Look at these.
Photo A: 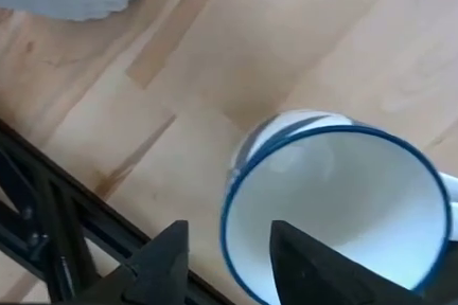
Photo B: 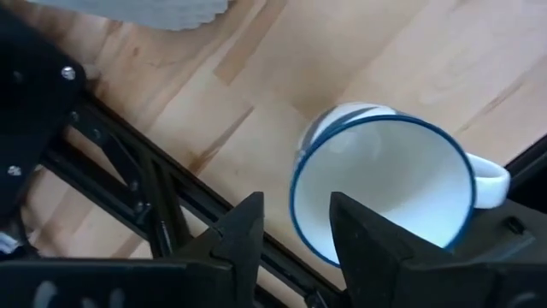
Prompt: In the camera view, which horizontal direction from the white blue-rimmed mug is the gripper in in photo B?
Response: Left

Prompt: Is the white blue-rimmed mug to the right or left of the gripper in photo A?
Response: Right

